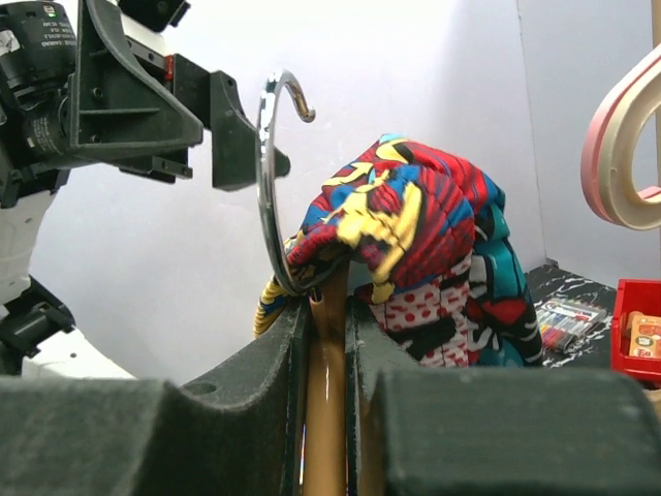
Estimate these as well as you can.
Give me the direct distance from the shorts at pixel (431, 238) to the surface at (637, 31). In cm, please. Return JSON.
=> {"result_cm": 75.5}
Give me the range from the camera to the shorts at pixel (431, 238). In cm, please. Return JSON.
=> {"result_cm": 13.2}
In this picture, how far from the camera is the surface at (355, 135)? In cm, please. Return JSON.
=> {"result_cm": 81.2}
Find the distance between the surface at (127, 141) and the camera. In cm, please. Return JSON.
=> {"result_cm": 27.6}
